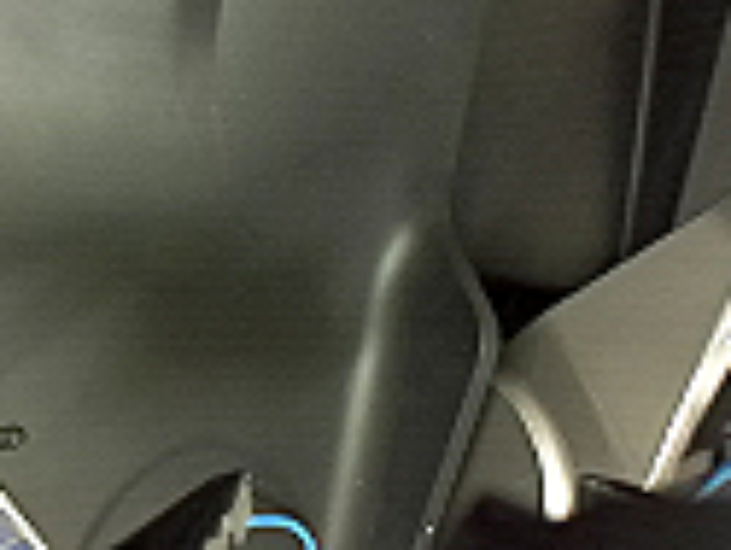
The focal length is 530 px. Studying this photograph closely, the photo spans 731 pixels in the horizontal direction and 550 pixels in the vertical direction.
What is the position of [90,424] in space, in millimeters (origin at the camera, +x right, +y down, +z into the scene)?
(-102, 56, 184)

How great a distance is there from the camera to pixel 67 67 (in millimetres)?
162

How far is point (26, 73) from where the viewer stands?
15.6 cm

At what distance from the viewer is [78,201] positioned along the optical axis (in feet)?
0.559

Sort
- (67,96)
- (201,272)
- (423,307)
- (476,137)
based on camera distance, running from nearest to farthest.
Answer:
(67,96), (201,272), (423,307), (476,137)

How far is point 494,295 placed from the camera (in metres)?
0.336

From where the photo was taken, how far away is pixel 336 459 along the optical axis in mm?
243

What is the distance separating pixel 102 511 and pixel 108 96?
0.156 meters

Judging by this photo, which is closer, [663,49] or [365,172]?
[365,172]

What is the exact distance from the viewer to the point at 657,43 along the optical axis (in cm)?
36.9

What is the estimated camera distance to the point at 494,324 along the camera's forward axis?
0.227 m

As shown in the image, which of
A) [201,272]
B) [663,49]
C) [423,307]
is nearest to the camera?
[201,272]

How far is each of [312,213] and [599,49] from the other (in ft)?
0.785

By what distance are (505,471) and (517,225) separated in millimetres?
157

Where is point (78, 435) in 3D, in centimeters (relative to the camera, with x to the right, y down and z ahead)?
(-10.6, 6.0, 18.3)

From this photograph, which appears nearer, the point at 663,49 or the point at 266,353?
the point at 266,353

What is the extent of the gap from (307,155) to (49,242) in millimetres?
102

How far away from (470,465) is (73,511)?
0.169 metres

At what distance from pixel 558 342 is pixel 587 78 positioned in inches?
7.81

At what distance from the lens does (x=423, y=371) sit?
0.772 ft

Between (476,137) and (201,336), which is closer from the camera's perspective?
(201,336)

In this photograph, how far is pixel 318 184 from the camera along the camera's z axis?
0.217 m

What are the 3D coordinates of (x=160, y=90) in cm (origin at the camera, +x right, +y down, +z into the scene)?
(-7.2, -6.5, 17.9)
